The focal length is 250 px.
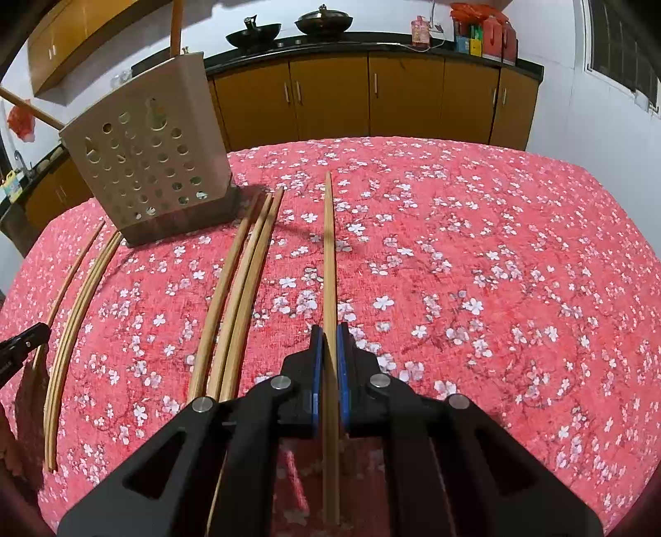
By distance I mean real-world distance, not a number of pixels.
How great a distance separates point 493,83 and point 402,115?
2.096 feet

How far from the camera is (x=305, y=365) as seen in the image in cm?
9.0

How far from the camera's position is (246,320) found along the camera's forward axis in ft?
0.46

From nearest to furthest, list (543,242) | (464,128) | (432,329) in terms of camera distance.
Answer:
(432,329) < (543,242) < (464,128)

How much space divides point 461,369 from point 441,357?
0.01m

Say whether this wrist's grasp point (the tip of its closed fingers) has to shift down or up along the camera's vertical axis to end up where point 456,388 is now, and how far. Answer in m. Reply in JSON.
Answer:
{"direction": "down", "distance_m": 0.024}

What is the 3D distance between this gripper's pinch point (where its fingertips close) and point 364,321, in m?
0.02

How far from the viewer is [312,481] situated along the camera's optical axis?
0.08 m

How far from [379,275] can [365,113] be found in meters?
1.29

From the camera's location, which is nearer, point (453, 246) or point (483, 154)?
point (453, 246)

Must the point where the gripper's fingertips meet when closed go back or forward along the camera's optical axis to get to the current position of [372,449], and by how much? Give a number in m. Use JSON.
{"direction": "back", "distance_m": 0.036}

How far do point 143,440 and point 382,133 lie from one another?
1477 millimetres

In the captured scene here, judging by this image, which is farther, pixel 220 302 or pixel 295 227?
pixel 295 227

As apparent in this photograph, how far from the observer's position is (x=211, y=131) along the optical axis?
0.17 metres

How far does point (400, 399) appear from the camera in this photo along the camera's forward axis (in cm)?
7.0

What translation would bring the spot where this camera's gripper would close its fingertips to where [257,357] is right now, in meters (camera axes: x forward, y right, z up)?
(-0.002, -0.040, -0.012)

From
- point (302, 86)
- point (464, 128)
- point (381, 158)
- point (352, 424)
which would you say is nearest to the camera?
point (352, 424)

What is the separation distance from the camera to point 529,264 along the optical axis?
0.498 ft

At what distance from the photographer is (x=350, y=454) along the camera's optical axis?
0.09 meters

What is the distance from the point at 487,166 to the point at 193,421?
35.1 cm

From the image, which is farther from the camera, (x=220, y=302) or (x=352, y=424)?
(x=220, y=302)

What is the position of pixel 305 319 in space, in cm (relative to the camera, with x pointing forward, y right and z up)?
(14.1, -1.4, -2.9)

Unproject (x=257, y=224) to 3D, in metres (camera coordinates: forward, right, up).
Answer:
(0.194, -0.057, 0.034)

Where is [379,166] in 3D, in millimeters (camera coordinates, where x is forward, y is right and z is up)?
(251, 52, 107)

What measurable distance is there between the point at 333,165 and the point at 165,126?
0.569 feet

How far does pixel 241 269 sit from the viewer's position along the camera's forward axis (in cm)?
16.4

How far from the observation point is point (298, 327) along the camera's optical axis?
13.7 cm
